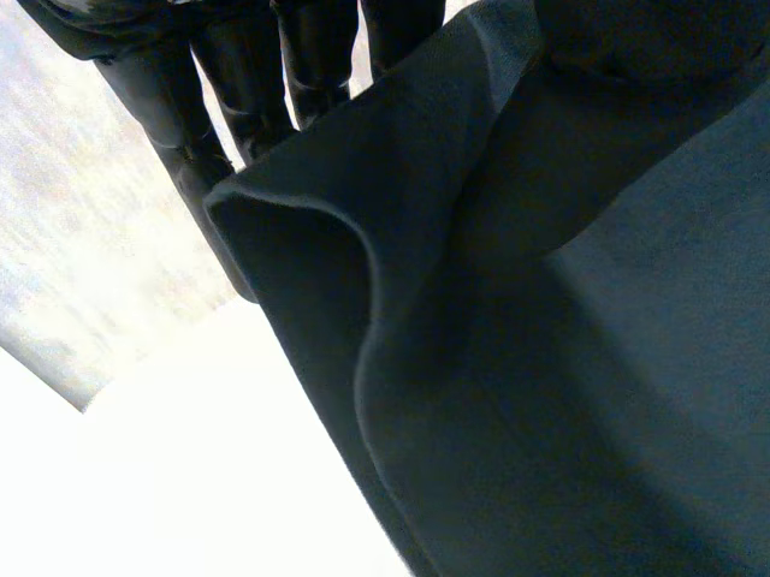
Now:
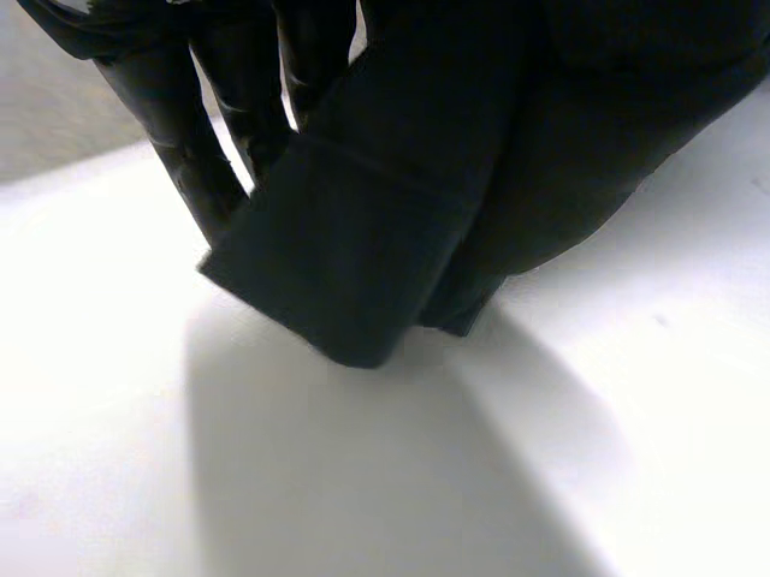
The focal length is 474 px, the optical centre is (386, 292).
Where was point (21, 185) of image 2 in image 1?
[180, 350]
